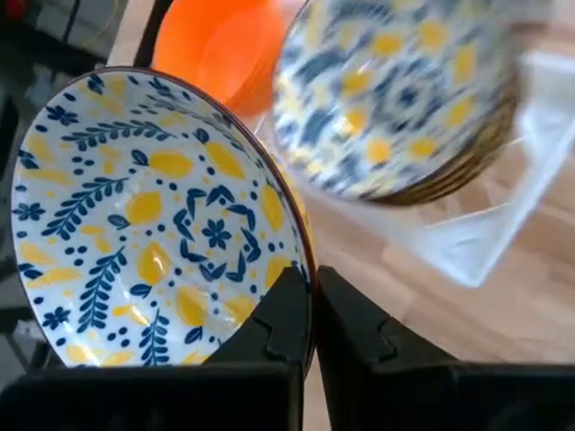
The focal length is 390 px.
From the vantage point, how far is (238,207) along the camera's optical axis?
0.146m

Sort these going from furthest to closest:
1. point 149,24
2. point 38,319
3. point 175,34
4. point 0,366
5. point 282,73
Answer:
point 0,366 > point 149,24 > point 175,34 > point 282,73 > point 38,319

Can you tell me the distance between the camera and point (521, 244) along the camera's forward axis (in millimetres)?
356

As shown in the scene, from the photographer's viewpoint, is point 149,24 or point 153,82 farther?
point 149,24

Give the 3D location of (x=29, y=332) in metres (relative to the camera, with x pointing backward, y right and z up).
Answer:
(-0.643, -0.439, -0.199)

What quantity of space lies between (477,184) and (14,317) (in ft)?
2.342

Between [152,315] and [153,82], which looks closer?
[153,82]

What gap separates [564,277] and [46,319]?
0.381 metres

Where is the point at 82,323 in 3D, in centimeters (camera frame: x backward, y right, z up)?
(-14.8, -8.0, -4.2)

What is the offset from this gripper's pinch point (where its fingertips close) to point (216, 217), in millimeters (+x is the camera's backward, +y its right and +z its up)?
(-42, -35, 18)

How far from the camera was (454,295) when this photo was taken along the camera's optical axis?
1.252ft

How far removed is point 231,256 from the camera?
0.153 metres

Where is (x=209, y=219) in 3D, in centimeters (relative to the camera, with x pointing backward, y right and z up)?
(-15.3, -3.1, -0.2)

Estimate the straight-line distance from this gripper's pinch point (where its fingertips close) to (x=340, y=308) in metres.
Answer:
0.031

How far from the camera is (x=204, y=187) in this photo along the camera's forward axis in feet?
0.487

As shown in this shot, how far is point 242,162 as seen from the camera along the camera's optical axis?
135mm

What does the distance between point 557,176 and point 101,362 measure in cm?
37.9

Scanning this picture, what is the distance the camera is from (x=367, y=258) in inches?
17.03

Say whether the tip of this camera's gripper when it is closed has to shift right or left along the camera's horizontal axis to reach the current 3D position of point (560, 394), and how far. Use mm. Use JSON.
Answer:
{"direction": "right", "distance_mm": 18}

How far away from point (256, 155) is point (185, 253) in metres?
0.074

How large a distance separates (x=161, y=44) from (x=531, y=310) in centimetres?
40.2

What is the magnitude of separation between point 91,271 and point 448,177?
0.165m

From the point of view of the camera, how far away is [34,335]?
0.647 m

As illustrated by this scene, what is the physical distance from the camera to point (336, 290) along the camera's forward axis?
0.289 feet

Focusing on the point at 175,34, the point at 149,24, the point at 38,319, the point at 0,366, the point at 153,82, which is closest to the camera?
the point at 153,82

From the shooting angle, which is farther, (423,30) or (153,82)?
(423,30)

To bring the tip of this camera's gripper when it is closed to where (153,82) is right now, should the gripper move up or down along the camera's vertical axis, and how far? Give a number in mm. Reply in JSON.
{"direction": "up", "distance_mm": 57}
